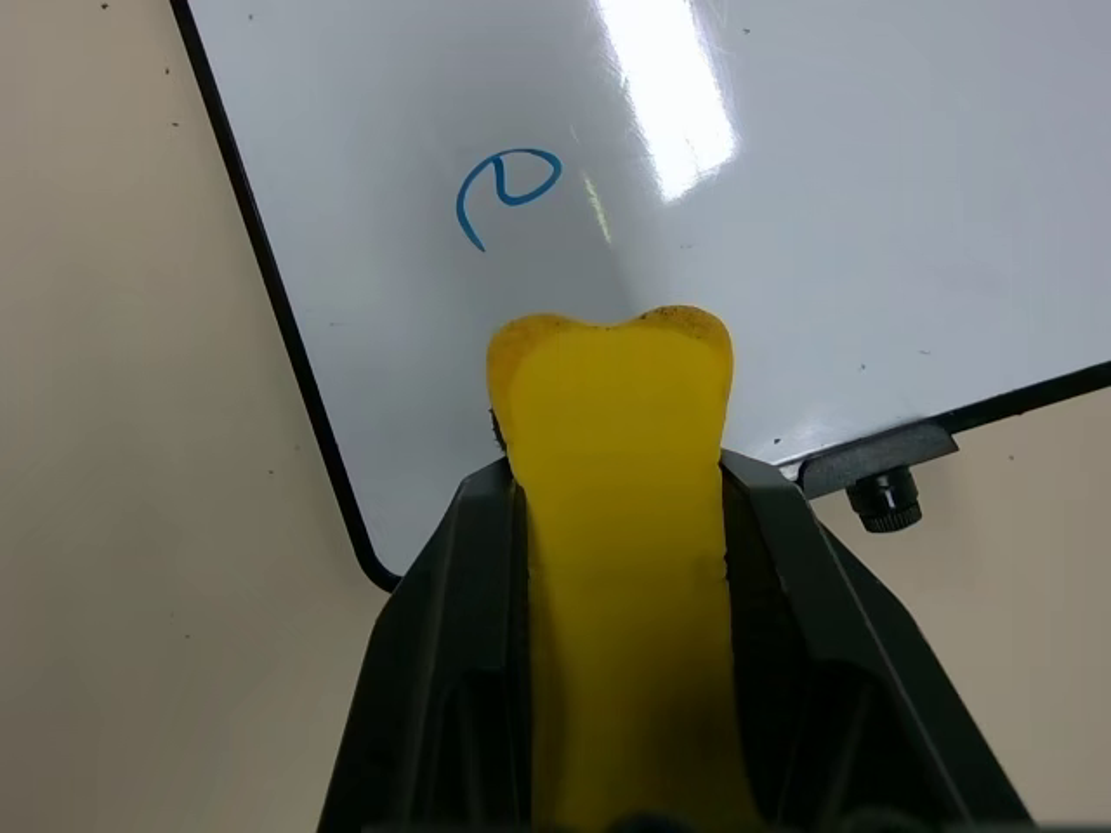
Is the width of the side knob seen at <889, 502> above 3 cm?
No
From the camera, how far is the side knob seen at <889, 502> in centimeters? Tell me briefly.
The depth is 15.5 cm.
